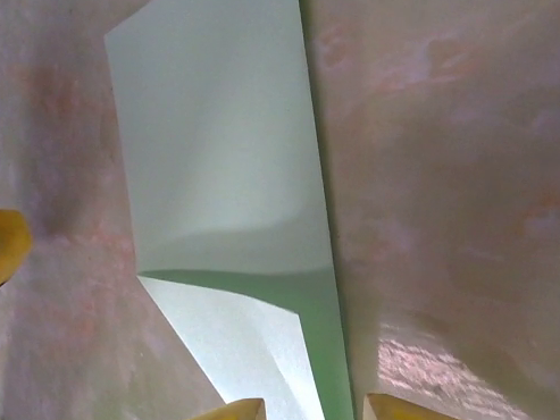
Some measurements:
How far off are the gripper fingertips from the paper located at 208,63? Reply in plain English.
Straight-line range from the fingertips to the paper located at 208,63: 11.2 cm.

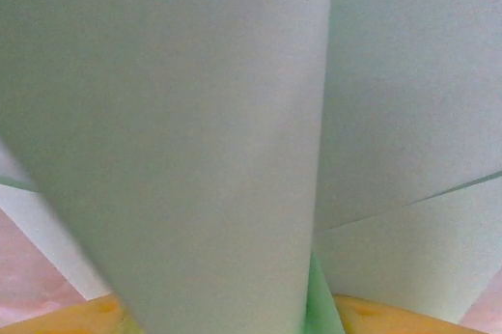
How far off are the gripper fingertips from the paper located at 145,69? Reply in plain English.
Straight-line range from the fingertips to the paper located at 145,69: 5.7 cm.

